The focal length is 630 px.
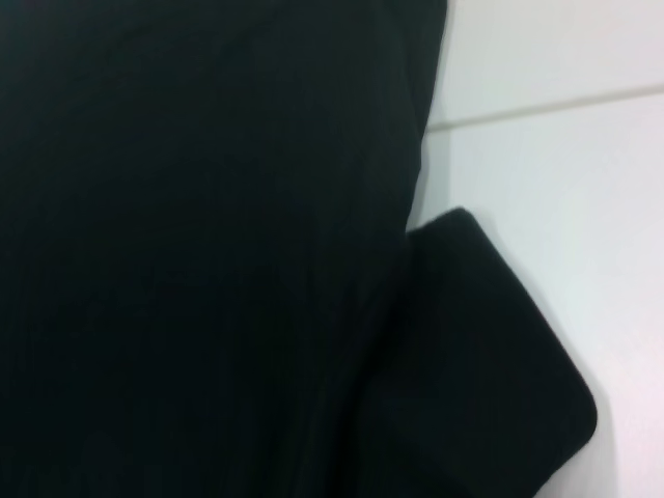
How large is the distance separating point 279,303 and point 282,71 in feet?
0.58

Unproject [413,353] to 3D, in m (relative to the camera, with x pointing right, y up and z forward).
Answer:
(0.030, -0.041, 0.254)

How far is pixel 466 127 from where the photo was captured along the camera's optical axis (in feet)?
1.05

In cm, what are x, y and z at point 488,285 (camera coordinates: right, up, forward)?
(6.1, -1.4, 25.8)

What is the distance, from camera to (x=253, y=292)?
29.5 cm

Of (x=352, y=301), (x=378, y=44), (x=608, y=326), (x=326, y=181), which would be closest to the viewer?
(x=608, y=326)

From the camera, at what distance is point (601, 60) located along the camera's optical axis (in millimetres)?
312

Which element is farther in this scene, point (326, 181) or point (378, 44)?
point (378, 44)

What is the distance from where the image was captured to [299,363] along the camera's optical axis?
0.26 meters

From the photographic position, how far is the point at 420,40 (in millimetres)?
369

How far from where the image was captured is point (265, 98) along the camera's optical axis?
38.6 centimetres

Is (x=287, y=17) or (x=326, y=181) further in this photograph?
(x=287, y=17)

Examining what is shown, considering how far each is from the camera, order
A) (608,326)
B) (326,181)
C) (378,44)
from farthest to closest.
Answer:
(378,44) > (326,181) > (608,326)

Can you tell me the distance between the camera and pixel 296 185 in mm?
329

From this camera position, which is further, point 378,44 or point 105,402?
point 378,44

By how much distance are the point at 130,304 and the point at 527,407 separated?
0.649ft

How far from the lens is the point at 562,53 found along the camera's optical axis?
12.82 inches

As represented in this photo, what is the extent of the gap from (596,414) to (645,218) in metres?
0.09

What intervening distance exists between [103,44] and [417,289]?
377mm

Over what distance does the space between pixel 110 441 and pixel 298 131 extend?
0.19 m

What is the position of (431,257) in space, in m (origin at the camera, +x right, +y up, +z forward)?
(0.041, -0.003, 0.277)

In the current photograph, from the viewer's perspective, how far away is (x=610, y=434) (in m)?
0.20

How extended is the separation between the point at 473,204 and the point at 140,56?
309 mm
